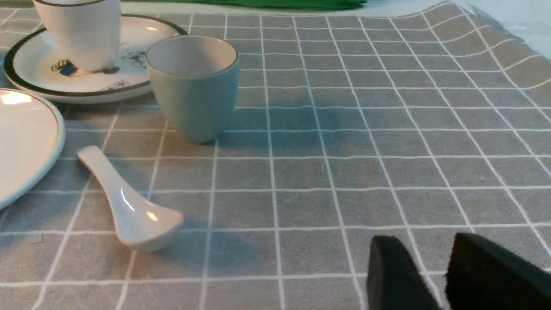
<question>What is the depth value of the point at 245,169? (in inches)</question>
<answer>~13.0 in</answer>
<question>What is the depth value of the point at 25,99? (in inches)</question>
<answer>~13.9 in</answer>
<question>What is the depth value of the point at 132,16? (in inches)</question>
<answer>~19.5 in</answer>
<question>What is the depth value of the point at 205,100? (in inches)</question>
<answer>~12.2 in</answer>
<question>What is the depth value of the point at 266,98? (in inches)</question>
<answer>~16.3 in</answer>
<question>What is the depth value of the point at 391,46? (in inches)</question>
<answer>~20.5 in</answer>
